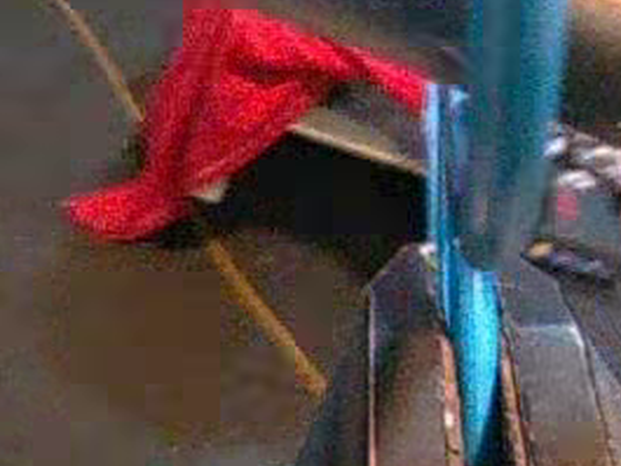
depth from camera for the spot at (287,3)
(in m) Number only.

0.084

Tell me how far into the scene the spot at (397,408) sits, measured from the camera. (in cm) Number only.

7.5

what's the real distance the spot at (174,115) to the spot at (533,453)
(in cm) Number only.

116.3

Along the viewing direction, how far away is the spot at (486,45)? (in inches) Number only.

2.5

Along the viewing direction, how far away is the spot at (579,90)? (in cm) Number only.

8.0

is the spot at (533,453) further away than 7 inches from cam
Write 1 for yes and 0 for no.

0

